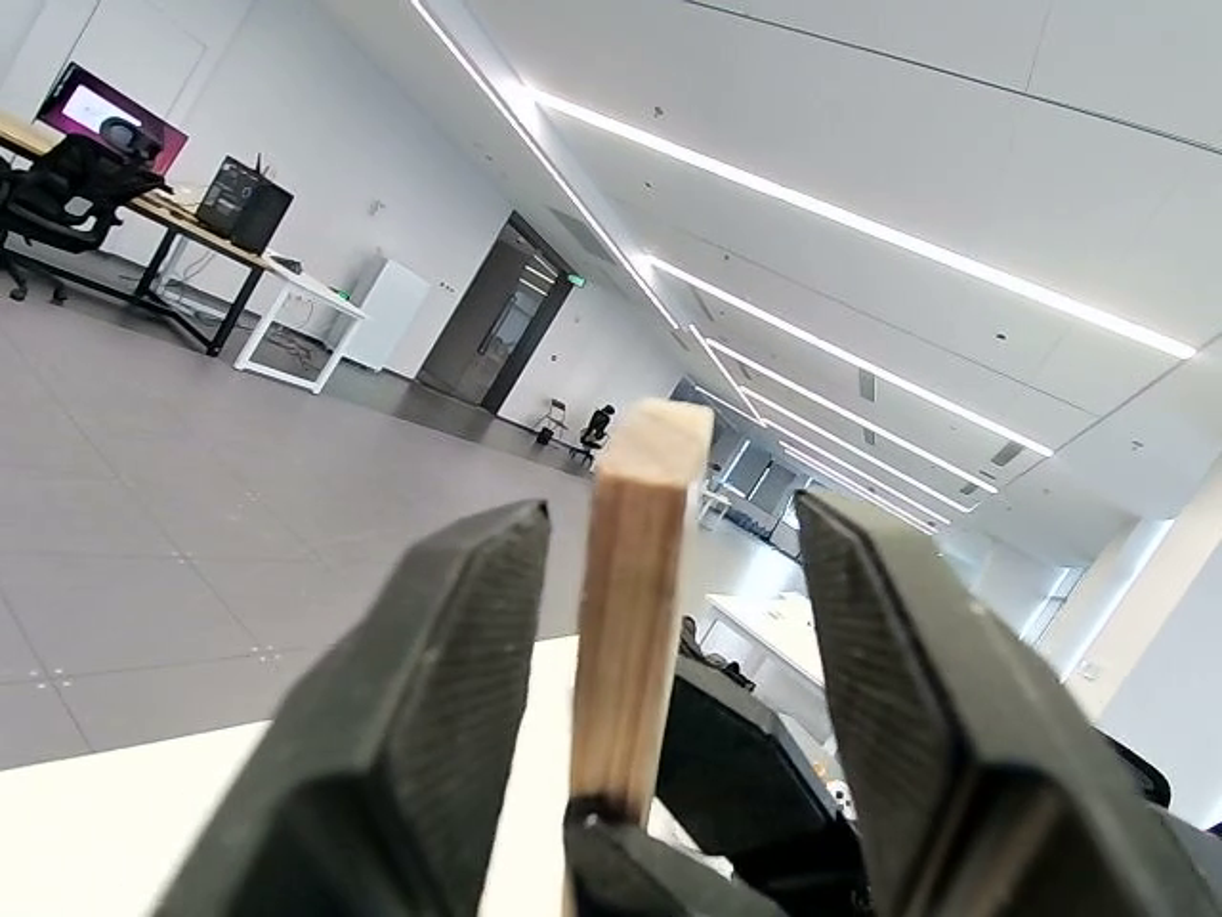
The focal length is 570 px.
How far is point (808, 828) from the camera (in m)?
0.15
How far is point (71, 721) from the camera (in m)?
1.09
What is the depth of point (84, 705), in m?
1.13
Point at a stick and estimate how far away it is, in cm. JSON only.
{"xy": [652, 467], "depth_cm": 8.9}
